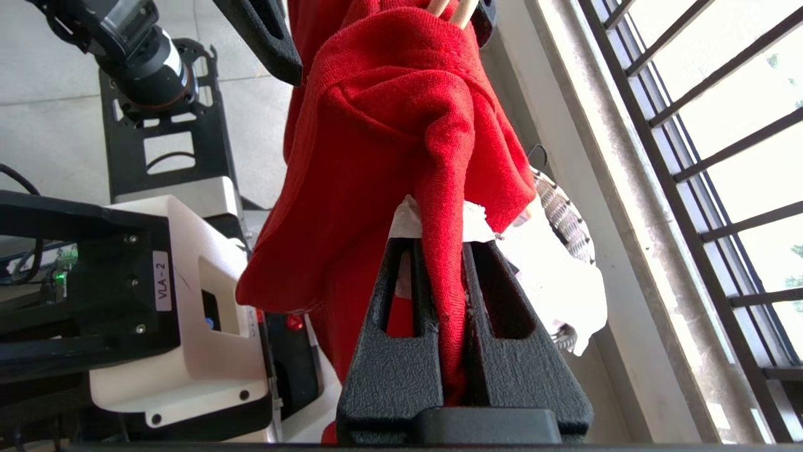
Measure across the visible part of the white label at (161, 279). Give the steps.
Real size: about 4.1 cm
Opposite edges: (161, 251), (163, 311)
Apparent size = sqrt((163 - 161)^2 + (311 - 251)^2) = 60 px
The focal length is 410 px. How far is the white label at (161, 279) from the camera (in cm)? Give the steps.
Depth = focal length * real size / apparent size = 410 * 4.1 / 60 = 28.0 cm
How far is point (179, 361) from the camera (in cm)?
26.2
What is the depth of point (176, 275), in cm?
27.9
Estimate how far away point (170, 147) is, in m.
0.561
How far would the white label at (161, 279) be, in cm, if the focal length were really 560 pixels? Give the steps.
Depth = focal length * real size / apparent size = 560 * 4.1 / 60 = 38.3 cm
